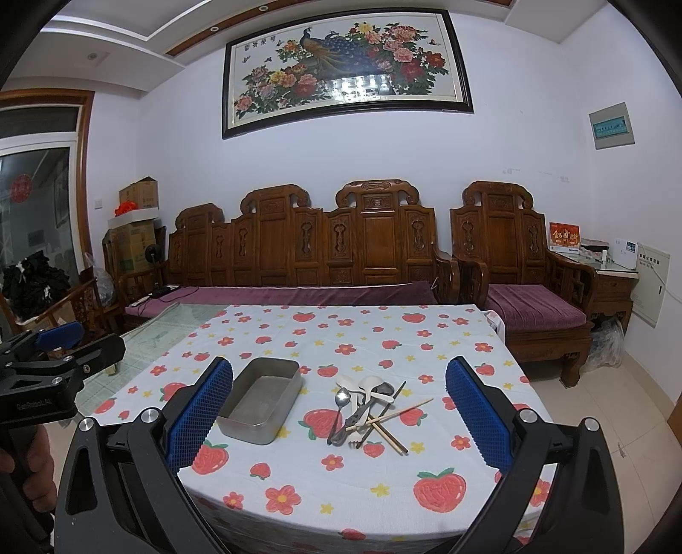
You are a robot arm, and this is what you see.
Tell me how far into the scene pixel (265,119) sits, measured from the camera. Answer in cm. 155.1cm
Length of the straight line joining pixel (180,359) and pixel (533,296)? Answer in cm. 159.1cm
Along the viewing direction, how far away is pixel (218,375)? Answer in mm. 95mm
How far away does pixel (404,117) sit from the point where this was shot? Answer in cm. 139.4cm
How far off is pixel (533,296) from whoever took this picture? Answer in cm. 112.6cm
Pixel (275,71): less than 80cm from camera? no
